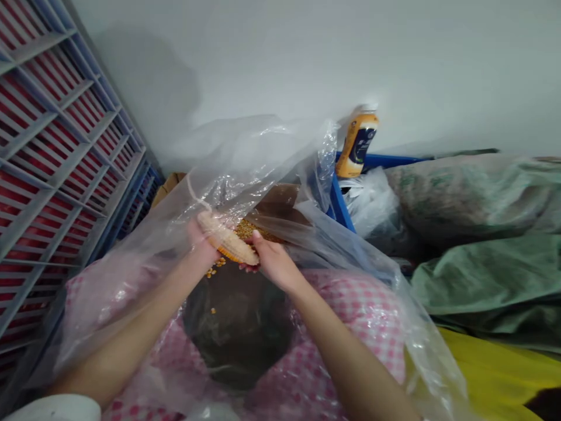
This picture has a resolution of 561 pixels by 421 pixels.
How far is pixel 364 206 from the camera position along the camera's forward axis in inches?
20.59

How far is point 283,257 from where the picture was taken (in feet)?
0.86

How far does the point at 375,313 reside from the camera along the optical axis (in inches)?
11.04

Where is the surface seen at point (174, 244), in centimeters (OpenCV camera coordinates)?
(-15.3, 6.6, 24.0)

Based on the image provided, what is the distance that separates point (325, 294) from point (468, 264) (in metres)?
0.26

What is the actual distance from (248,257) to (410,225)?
1.618 ft

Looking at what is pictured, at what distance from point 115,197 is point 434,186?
704 millimetres

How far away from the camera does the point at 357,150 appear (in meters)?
0.50

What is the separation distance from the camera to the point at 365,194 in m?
0.54

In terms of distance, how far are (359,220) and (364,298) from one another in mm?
274

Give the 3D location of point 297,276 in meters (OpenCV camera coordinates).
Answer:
(0.020, 0.116, 0.252)

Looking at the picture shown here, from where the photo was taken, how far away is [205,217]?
0.27 meters

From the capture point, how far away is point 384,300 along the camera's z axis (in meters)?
0.29

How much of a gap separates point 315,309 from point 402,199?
46.1 centimetres

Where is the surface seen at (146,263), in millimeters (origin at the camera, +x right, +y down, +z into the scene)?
(-190, 102, 230)

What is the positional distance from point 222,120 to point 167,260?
0.46 m

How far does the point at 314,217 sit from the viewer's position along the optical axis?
0.43 metres

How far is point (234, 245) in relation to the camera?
26.6 centimetres
